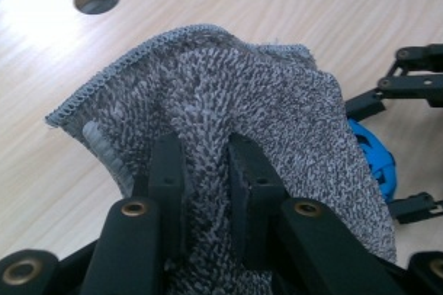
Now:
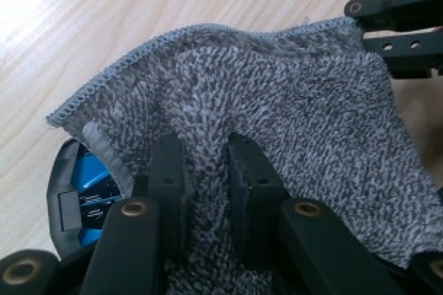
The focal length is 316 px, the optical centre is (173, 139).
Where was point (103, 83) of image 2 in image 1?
moved
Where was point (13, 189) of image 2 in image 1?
hidden
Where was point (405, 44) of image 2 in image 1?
[441, 80]
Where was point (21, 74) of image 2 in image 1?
hidden
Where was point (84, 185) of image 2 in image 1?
hidden
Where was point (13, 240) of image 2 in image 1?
hidden
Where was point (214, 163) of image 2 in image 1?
moved
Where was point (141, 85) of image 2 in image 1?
moved
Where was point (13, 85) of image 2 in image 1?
hidden
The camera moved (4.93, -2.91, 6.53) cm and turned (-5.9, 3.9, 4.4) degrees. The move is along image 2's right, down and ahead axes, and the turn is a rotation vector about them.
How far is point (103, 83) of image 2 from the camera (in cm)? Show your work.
Match in image 1: it moved, so can't triangulate
Depth by eye ≈ 11.7 cm
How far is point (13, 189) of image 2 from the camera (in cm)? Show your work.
Match in image 1: hidden, so can't triangulate
Depth by eye ≈ 17.9 cm
